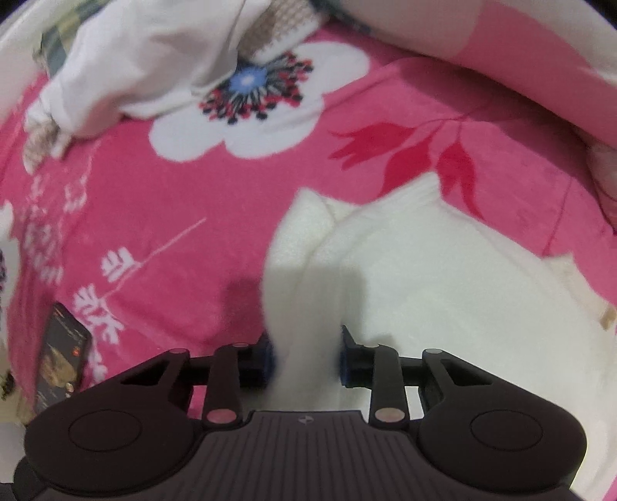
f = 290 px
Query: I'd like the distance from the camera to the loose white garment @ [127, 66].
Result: 7.7 in
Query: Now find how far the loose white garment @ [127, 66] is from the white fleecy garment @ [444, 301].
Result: 13.6 in
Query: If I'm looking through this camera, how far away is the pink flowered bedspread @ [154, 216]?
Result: 9.2 in
